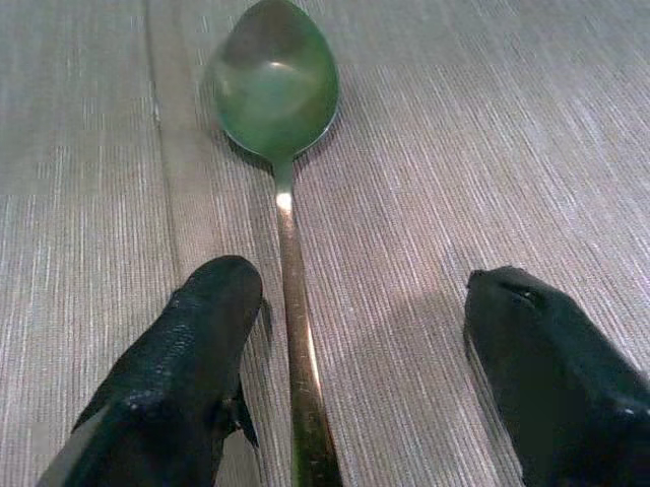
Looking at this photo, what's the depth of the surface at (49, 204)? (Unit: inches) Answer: Roughly 5.4 in from the viewpoint.
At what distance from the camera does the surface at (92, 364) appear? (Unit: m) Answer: It's 0.113 m away.
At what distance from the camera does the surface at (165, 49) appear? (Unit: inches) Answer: The depth is 6.4 in.
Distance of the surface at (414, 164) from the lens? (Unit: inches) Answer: About 5.2 in.
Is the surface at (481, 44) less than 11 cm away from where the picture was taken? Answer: Nope.
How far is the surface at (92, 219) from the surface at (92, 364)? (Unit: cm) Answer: Estimated: 4.7 cm.
